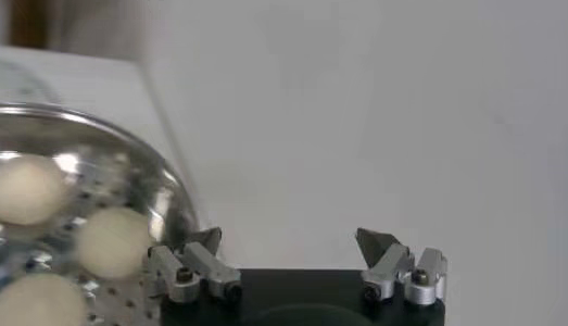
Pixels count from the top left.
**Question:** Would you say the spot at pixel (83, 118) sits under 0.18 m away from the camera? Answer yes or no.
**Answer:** No.

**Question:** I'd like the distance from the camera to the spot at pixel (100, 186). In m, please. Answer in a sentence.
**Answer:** Seen from the camera, the spot at pixel (100, 186) lies at a depth of 0.421 m.

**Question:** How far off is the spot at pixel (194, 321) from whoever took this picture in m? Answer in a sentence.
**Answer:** Looking through the camera, the spot at pixel (194, 321) is about 0.132 m away.

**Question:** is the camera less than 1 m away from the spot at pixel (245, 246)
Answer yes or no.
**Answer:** Yes.

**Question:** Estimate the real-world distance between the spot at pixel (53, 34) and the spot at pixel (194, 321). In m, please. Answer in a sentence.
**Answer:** Measured in 3D, the distance from the spot at pixel (53, 34) to the spot at pixel (194, 321) is 1.735 m.

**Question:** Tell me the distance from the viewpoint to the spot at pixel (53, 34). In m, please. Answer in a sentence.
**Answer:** The distance from the camera to the spot at pixel (53, 34) comes out to 1.453 m.

